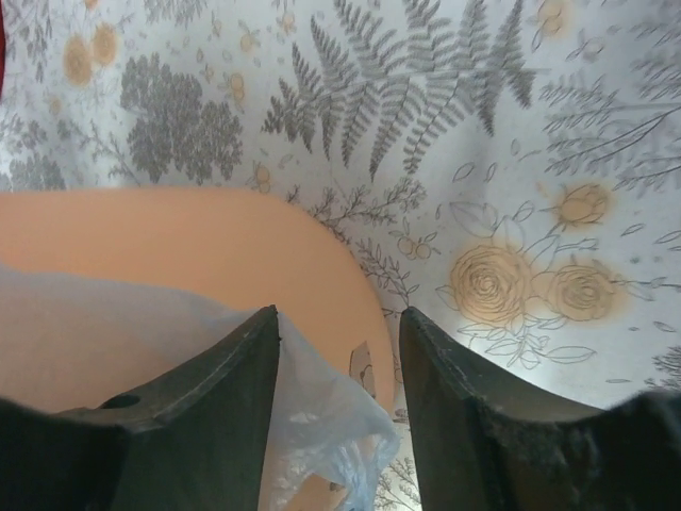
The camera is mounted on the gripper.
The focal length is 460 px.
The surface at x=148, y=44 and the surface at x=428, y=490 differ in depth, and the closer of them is the surface at x=428, y=490.
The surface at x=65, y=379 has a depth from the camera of 10.7 cm.
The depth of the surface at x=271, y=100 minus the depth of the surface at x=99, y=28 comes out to -7.3 cm.
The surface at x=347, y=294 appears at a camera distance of 23.4 cm.
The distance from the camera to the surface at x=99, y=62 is 35.8 cm.
